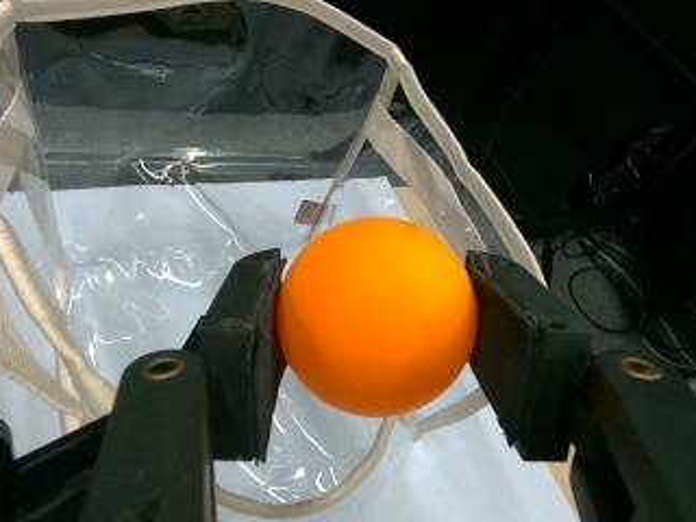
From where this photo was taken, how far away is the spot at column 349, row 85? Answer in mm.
328 millimeters

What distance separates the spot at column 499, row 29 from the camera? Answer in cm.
122.9 centimeters

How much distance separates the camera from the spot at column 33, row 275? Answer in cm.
13.3 centimeters

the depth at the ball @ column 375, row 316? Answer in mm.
85 millimeters

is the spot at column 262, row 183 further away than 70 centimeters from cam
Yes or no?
no

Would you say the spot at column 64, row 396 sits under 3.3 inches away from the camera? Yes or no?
no

